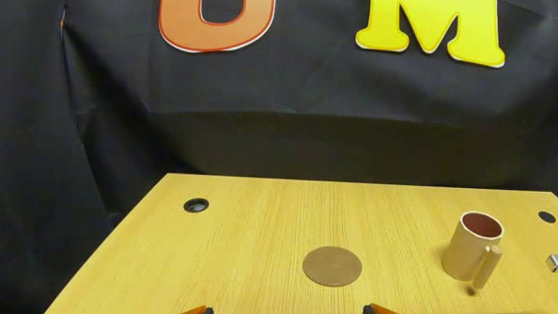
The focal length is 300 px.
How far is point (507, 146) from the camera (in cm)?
55.2
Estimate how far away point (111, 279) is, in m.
0.34
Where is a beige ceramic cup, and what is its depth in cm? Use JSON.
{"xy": [473, 244], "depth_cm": 32.7}
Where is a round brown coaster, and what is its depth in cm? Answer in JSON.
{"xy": [332, 266], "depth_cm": 39.3}
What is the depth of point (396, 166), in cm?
60.8
